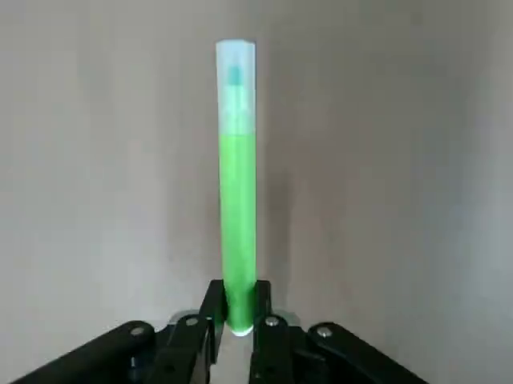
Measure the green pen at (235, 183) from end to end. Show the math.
True span ≈ 12.6 cm
Endpoints: (235, 40), (237, 335)
Span in the image = √((237 − 235)² + (335 − 40)²) = 295 px
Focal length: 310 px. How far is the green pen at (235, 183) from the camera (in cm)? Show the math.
Distance = focal length × true span ÷ span in the image = 310 × 12.6 ÷ 295 = 13.2 cm
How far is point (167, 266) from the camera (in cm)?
23.4
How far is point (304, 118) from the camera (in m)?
0.22
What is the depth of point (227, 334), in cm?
24.2
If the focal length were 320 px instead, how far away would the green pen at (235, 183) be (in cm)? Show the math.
Distance = focal length × true span ÷ span in the image = 320 × 12.6 ÷ 295 = 13.7 cm
